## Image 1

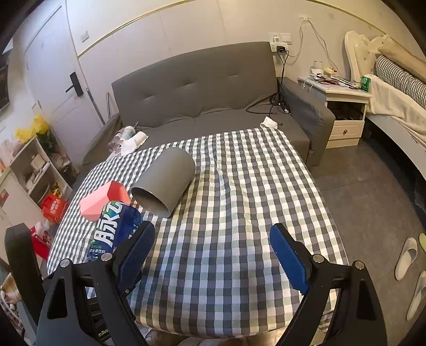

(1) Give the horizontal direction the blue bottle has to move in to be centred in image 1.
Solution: Right
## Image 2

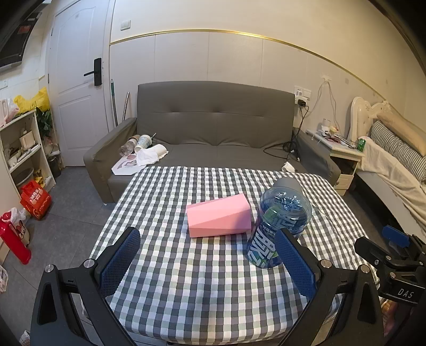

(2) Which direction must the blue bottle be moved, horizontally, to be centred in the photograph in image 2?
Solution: Left
